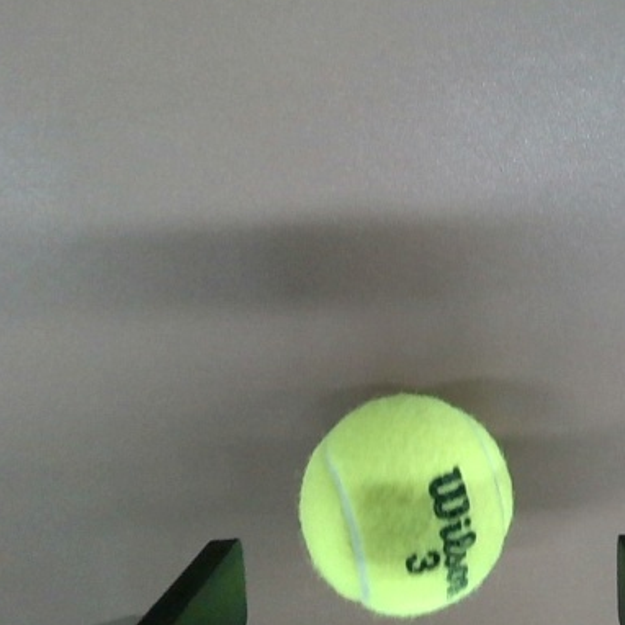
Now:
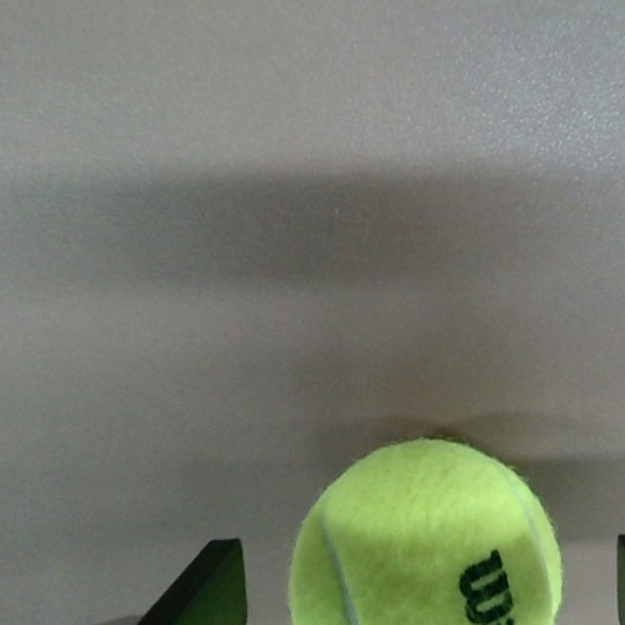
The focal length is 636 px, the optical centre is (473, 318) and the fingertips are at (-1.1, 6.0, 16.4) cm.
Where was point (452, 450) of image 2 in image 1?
[425, 400]
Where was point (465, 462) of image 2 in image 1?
[435, 407]
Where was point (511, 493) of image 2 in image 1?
[470, 430]
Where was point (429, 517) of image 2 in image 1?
[406, 443]
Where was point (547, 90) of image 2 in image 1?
[536, 141]
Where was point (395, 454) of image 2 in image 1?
[381, 403]
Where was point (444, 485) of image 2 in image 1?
[417, 420]
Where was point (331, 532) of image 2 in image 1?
[332, 455]
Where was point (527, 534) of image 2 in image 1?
[482, 457]
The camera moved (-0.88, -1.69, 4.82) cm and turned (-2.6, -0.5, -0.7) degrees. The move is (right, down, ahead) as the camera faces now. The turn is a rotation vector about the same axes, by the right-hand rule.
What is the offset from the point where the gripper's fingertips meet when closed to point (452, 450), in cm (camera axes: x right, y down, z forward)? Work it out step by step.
Match in image 1: (425, 400)
Lens distortion: small
With the camera's turn undone = (425, 400) rotated by (2.6, 0.5, 0.7) degrees = (430, 370)
Shift in y = 370 − 450 = -80 px
Pixels from centre = 370 − 318 = 52 px
Depth = (focal length × move down − pixels from centre × move ahead) ÷ shift = (636 × (-1.69) − 52 × 4.82) ÷ (-80) = (-1074.84 − 250.64) ÷ (-80) = -1325.48 ÷ (-80) = 16.6 cm
Right of the camera = (x − centre x) × depth ÷ focal length = (452 − 473) × 16.6 ÷ 636 = -0.5 cm
Down from the camera = (y − centre y) × depth ÷ focal length = (450 − 318) × 16.6 ÷ 636 = 3.4 cm
From the fingertips = (right, down, depth) − fingertips = (-0.5, 3.4, 16.6) − (-1.1, 6.0, 16.4) = (0.6, -2.6, 0.2) cm
Between the fingers? no
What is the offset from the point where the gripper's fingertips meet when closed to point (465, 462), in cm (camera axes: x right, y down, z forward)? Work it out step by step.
Match in image 1: (435, 407)
Lens distortion: small
With the camera's turn undone = (435, 407) rotated by (2.6, 0.5, 0.7) degrees = (440, 377)
Shift in y = 377 − 462 = -85 px
Pixels from centre = 377 − 318 = 59 px
Depth = (focal length × move down − pixels from centre × move ahead) ÷ shift = (636 × (-1.69) − 59 × 4.82) ÷ (-85) = (-1074.84 − 284.38) ÷ (-85) = -1359.22 ÷ (-85) = 16.0 cm
Right of the camera = (x − centre x) × depth ÷ focal length = (465 − 473) × 16.0 ÷ 636 = -0.2 cm
Down from the camera = (y − centre y) × depth ÷ focal length = (462 − 318) × 16.0 ÷ 636 = 3.6 cm
From the fingertips = (right, down, depth) − fingertips = (-0.2, 3.6, 16.0) − (-1.1, 6.0, 16.4) = (0.9, -2.4, -0.4) cm
Between the fingers? no
